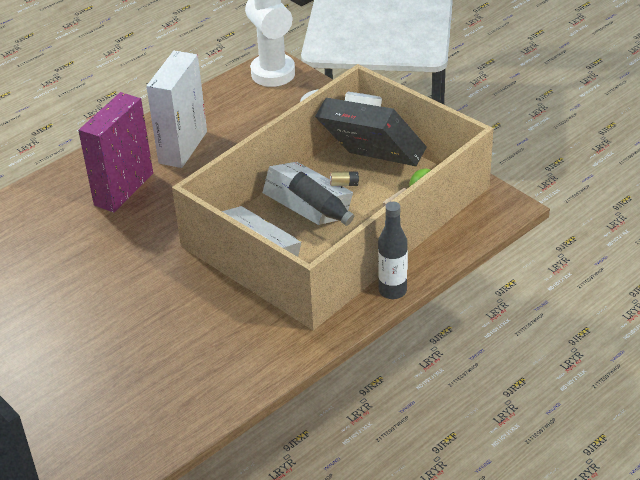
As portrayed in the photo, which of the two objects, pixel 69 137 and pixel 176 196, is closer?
pixel 176 196

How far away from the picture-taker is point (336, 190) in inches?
110.18

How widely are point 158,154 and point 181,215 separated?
330 mm

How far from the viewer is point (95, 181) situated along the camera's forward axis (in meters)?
2.852

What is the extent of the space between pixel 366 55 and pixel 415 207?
1192 mm

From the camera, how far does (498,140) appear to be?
4189 mm

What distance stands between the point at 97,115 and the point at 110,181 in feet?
0.495

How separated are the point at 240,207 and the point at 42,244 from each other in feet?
1.491

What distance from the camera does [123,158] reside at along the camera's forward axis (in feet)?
9.371

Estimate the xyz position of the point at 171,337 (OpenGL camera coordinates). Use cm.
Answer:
(-30.5, -20.0, -258.9)

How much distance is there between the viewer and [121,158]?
112.16 inches

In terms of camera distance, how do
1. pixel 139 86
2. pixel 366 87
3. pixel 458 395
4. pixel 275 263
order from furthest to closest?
pixel 139 86 > pixel 458 395 > pixel 366 87 > pixel 275 263

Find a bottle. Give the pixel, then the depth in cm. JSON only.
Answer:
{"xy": [320, 198], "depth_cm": 269.4}

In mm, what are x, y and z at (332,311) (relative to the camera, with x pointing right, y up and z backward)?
(26, -148, -2612)

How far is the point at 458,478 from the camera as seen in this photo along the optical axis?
3.166 m

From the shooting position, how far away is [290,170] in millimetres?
2841

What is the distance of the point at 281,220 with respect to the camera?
2.844 m

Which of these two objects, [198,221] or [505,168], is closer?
[198,221]
